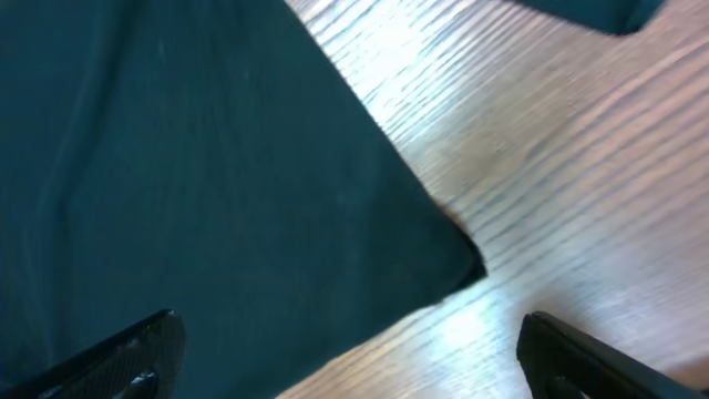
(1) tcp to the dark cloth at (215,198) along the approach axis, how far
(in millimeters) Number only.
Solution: 191
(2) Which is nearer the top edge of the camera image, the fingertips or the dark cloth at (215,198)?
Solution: the dark cloth at (215,198)
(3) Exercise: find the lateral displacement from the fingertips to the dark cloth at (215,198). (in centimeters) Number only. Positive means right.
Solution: -11.1
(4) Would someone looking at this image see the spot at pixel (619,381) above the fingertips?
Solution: no
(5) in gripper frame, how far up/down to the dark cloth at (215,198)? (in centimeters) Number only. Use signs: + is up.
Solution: -5.0
